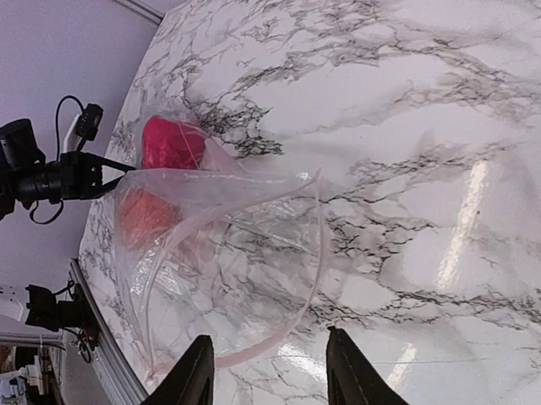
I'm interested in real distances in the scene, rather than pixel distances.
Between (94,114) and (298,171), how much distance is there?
0.328 metres

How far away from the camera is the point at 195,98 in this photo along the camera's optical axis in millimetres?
402

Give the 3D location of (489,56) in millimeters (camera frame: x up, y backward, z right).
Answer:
(112, -159, 174)

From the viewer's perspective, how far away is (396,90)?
20.9 cm

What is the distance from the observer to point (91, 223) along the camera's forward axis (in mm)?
619

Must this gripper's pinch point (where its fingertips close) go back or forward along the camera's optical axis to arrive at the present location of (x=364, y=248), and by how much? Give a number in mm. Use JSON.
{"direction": "forward", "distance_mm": 111}

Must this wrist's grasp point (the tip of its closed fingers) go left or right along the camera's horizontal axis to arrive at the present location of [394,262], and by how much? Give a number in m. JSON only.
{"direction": "right", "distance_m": 0.090}

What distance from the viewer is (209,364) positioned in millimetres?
85

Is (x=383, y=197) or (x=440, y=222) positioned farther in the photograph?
(x=383, y=197)

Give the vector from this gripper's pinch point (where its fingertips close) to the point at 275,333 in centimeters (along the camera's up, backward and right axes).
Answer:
(-6.4, -14.2, 1.0)

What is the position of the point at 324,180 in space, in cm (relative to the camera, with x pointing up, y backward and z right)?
(1.6, -23.9, 5.0)

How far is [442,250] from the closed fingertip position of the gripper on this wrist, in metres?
0.140

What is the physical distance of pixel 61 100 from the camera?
58.7 cm

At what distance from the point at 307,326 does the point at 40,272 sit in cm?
79.6

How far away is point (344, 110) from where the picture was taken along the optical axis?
9.38 inches

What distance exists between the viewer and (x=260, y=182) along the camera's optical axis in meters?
0.284

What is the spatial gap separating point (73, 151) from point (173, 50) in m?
0.304

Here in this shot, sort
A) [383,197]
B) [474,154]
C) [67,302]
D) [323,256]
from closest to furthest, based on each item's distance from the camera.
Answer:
[474,154] → [383,197] → [323,256] → [67,302]

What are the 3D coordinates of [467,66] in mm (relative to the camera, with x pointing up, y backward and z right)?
(104, -171, 157)

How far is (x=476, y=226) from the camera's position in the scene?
0.154 meters

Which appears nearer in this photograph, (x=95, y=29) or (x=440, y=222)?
(x=440, y=222)

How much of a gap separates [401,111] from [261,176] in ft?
0.472

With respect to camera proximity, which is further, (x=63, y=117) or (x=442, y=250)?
(x=63, y=117)

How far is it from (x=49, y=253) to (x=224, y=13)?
74.3 centimetres

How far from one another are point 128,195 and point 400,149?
1.064 ft

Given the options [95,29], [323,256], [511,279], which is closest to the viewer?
[511,279]

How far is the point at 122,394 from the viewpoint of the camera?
0.395 meters
